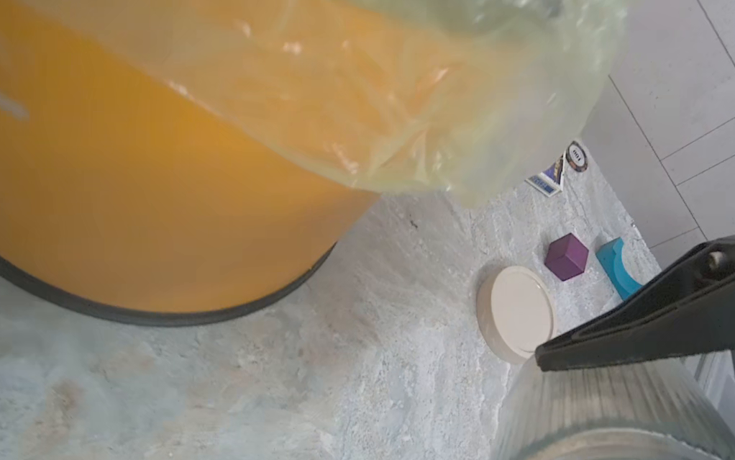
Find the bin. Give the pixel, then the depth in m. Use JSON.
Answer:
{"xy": [105, 160], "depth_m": 0.167}

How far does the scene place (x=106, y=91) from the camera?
0.464 ft

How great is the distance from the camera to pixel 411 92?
4.69 inches

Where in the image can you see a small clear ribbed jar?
(626, 397)

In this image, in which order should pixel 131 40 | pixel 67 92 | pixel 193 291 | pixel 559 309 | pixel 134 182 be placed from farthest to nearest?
pixel 559 309 → pixel 193 291 → pixel 134 182 → pixel 67 92 → pixel 131 40

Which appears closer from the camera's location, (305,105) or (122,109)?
(305,105)

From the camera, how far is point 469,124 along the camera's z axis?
0.131 metres

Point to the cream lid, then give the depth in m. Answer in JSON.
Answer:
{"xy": [514, 312], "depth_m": 0.396}

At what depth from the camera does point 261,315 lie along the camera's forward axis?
318 mm

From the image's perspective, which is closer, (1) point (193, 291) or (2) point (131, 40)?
(2) point (131, 40)

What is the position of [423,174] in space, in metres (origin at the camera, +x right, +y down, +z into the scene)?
(0.018, -0.015, 0.146)

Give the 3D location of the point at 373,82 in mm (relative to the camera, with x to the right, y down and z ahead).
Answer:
(2, -32, 116)

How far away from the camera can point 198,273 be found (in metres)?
0.243

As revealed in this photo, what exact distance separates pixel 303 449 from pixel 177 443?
2.63 inches

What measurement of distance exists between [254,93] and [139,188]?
0.074 metres

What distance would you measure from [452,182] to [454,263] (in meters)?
0.254

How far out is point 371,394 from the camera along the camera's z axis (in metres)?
0.329

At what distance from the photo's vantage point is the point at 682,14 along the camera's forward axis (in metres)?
0.481

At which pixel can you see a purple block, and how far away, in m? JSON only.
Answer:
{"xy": [567, 256], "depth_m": 0.438}

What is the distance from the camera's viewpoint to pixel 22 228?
0.226m

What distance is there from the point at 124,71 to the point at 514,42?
93 mm
